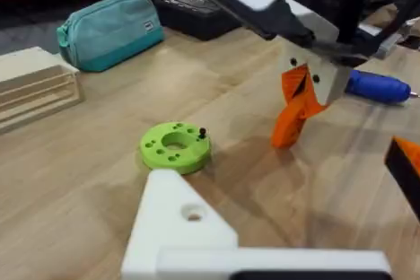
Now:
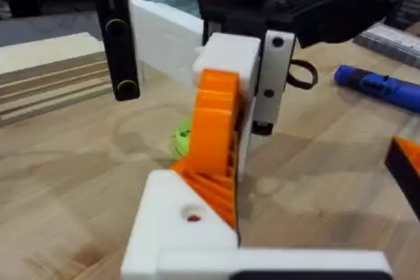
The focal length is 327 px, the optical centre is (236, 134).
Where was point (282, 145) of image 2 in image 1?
[251, 147]
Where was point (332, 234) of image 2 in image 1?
[305, 231]
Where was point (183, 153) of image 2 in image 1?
[151, 166]
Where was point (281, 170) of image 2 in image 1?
[251, 171]
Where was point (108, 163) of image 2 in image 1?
[70, 183]
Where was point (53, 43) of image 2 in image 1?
[2, 61]
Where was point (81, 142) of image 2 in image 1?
[40, 163]
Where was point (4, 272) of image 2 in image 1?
out of view
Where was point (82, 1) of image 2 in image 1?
[36, 12]
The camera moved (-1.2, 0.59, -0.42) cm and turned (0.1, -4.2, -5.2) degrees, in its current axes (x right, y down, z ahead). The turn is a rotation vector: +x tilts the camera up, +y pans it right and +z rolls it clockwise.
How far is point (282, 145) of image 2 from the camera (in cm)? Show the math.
Same point in image 1: (251, 147)
Lens distortion: small
With the camera's turn undone = (251, 147) rotated by (-0.1, 4.2, 5.2) degrees = (274, 150)
Shift in x = 274 - 282 = -8 px, too small to triangulate
Estimated depth ≈ 45.8 cm
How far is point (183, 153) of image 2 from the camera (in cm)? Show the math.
Same point in image 1: (151, 166)
Lens distortion: small
With the camera's turn undone = (151, 166) rotated by (-0.1, 4.2, 5.2) degrees = (174, 159)
Shift in x = 174 - 183 = -9 px, too small to triangulate
Estimated depth ≈ 40.3 cm
